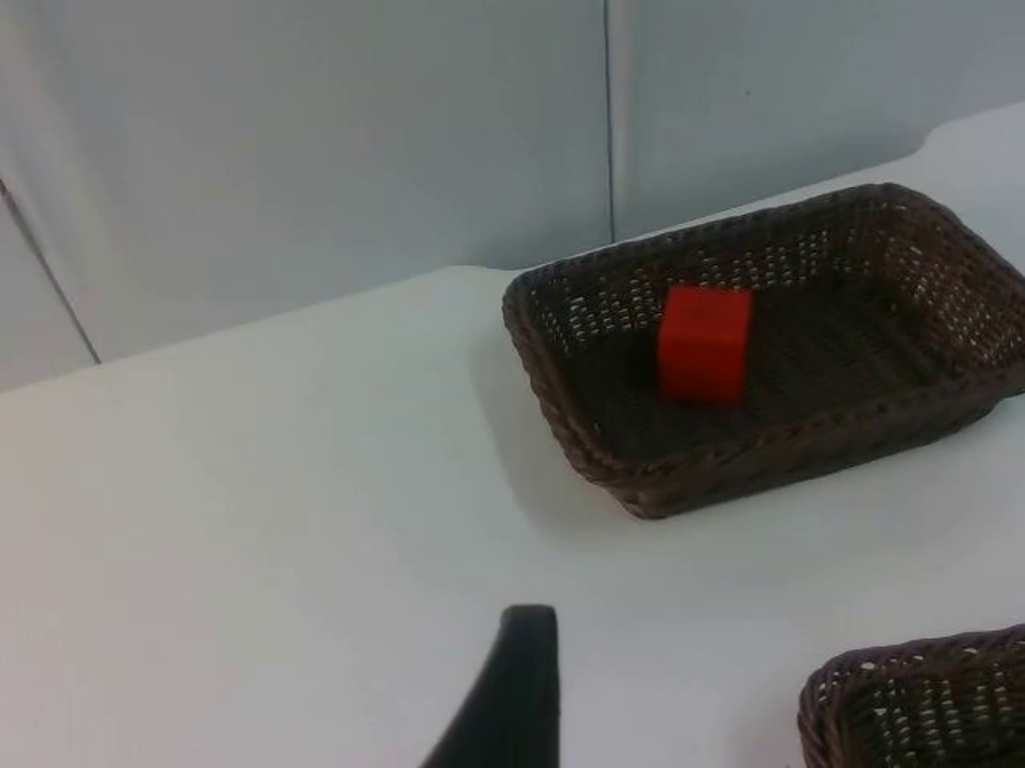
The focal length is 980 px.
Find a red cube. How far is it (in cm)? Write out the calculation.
Pixel: (702, 335)
Endpoints: (697, 400), (708, 288)
Size in pixels = sqrt((708 - 697)^2 + (400 - 288)^2) = 113 px
True size: about 6.7 cm
Depth = focal length * true size / size in pixels = 980 * 6.7 / 113 = 58.1 cm
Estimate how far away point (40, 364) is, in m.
0.685
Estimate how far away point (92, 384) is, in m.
0.688
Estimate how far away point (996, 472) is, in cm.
56.4
